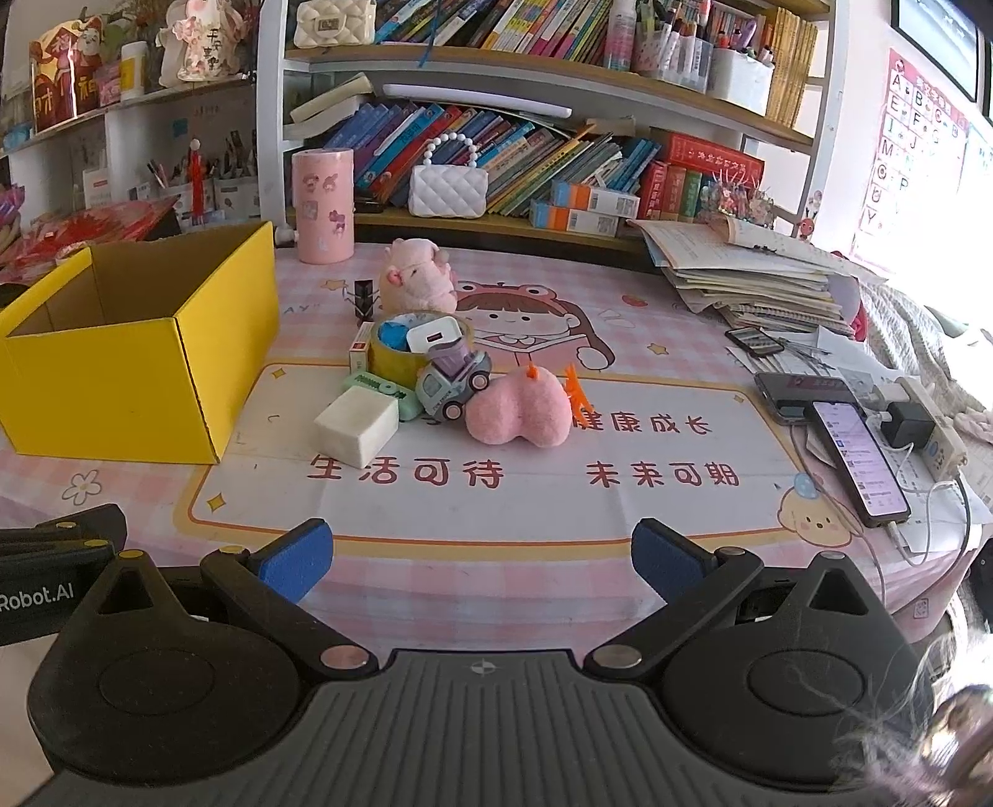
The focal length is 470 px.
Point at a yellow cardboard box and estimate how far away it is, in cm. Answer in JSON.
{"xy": [136, 351], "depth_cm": 23.0}
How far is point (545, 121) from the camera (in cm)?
67.0
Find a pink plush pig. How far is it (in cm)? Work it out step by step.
Pixel: (415, 281)
Opposite edges: (416, 239), (418, 310)
Apparent size = √((418 − 416)² + (310 − 239)²) = 71 px
Actual size ≈ 6.5 cm
Distance = focal length × actual size ÷ apparent size = 470 × 6.5 ÷ 71 = 43.0 cm
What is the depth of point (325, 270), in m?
0.595
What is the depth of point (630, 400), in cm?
41.6
